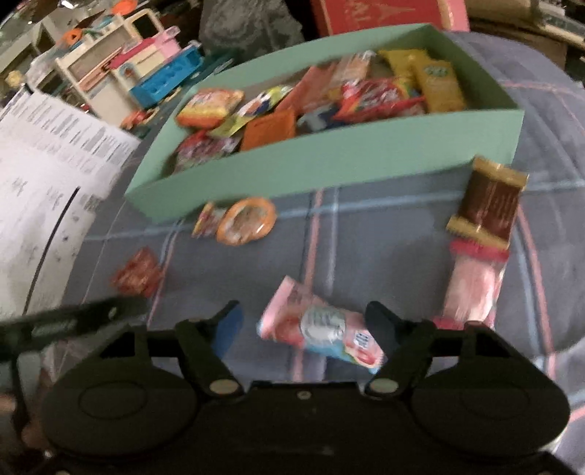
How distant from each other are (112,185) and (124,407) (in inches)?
25.25

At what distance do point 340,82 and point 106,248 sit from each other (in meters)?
0.373

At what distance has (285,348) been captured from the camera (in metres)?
0.169

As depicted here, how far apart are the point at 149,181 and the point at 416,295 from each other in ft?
0.995

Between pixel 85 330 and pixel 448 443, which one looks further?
pixel 85 330

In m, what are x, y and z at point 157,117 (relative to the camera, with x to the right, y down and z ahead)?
(-0.441, -0.375, 0.676)

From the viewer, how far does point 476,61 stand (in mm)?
177

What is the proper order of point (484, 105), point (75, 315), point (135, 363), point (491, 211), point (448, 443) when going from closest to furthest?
point (448, 443) < point (135, 363) < point (75, 315) < point (491, 211) < point (484, 105)

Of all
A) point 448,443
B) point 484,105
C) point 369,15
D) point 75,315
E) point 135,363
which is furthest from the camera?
point 369,15

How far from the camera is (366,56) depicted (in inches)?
11.18

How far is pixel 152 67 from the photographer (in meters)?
0.707

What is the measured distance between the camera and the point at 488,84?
17.1cm

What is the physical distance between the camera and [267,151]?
195 millimetres

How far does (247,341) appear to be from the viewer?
181mm

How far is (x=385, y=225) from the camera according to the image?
0.191 meters

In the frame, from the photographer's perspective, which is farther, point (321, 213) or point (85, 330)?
point (321, 213)

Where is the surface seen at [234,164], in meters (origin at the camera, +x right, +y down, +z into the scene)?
(-0.055, -0.061, 0.208)

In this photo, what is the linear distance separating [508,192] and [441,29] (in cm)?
47.2

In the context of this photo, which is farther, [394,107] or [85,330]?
[394,107]

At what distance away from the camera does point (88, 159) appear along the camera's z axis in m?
0.482

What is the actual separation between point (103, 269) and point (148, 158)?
160 mm

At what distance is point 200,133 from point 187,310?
22.9 centimetres

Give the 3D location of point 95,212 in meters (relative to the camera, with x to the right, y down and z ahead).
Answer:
(-0.450, -0.061, 0.462)
